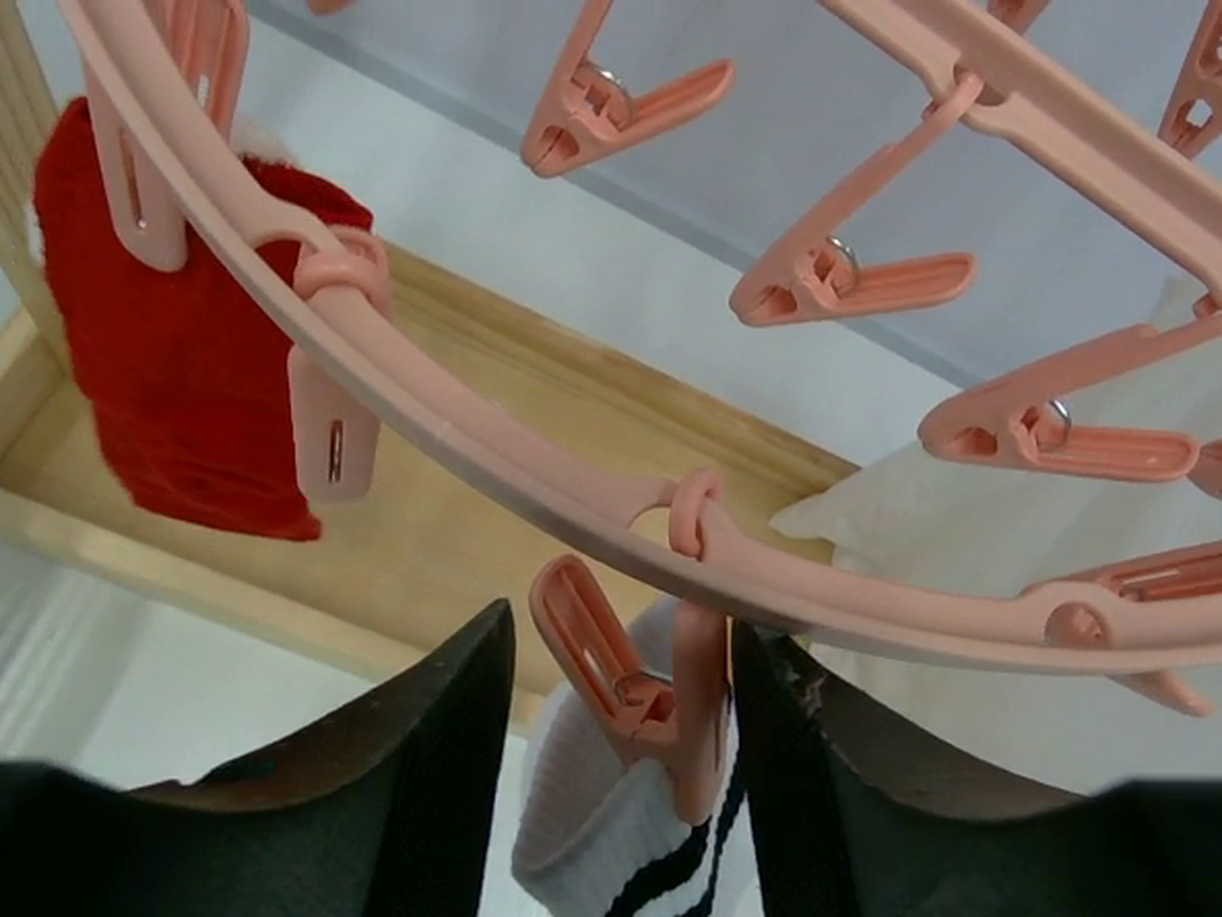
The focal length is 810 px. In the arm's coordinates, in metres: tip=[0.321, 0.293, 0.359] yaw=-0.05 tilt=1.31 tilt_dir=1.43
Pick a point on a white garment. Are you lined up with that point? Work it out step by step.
White garment: pixel (925, 521)
Spot straight below the gripper: (619, 612)
Error right in the picture ≈ 0.254 m
Error up in the picture ≈ 0.136 m
Picture right, in the arm's axes = (cos(yaw), sin(yaw)) = (cos(-0.05), sin(-0.05)) = (0.999, -0.050)
Picture up, in the arm's axes = (-sin(yaw), cos(yaw)) = (0.050, 0.999)
Move = error right × picture right + error up × picture up = 0.254 × (0.999, -0.050) + 0.136 × (0.050, 0.999) = (0.261, 0.123) m
New position = tip + move = (0.321, 0.293) + (0.261, 0.123) = (0.582, 0.416) m
Length of the move = √(0.261² + 0.123²) = 0.289 m
Lined up (within 0.02 m)? 0.289 ≥ 0.02, so no
